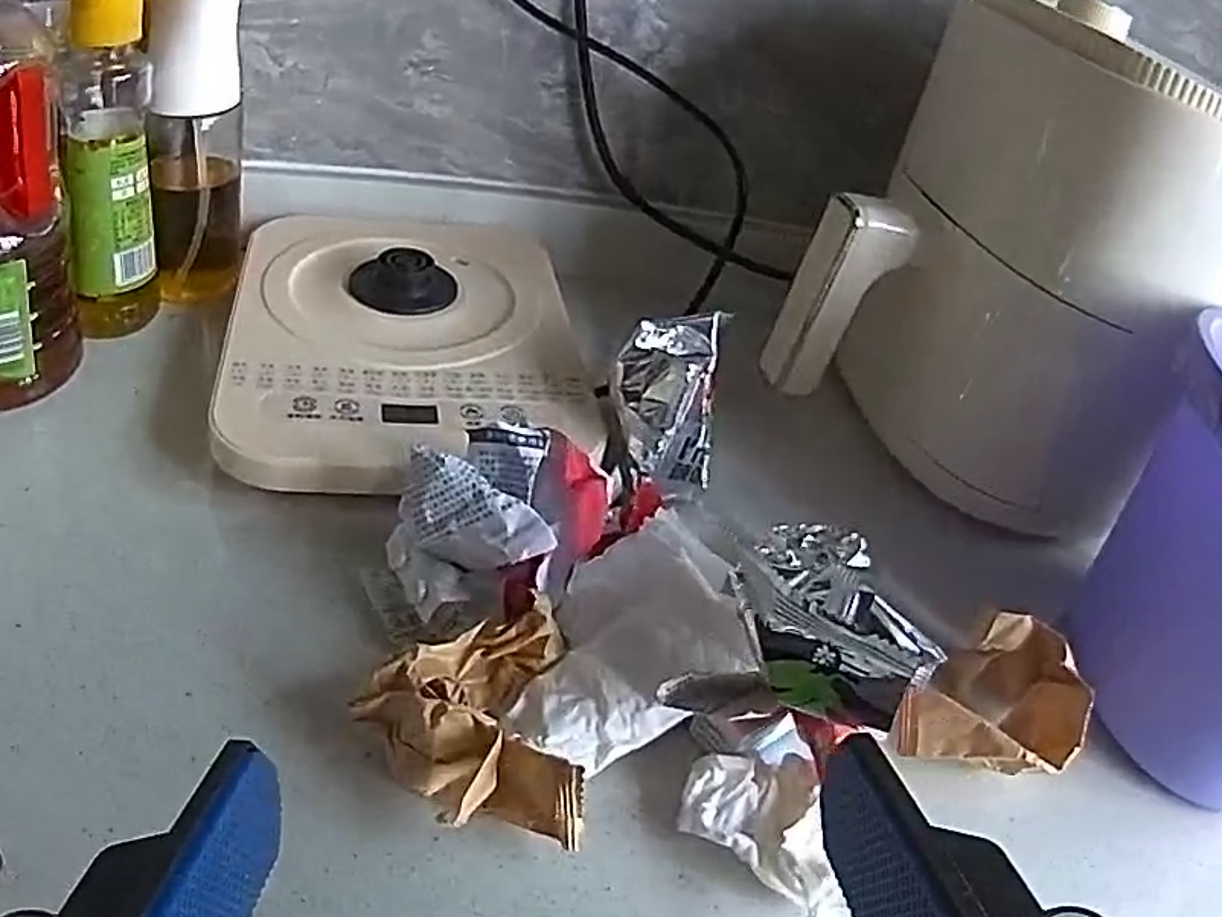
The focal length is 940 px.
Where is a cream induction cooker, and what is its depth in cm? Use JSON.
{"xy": [377, 357], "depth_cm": 42.4}
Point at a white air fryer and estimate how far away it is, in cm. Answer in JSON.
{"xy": [1049, 299], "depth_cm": 37.4}
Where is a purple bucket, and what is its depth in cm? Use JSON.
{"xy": [1202, 692], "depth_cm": 30.9}
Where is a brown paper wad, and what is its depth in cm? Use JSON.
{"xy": [470, 738], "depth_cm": 28.3}
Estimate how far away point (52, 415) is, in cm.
39.5
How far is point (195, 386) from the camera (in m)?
0.429
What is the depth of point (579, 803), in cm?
27.3
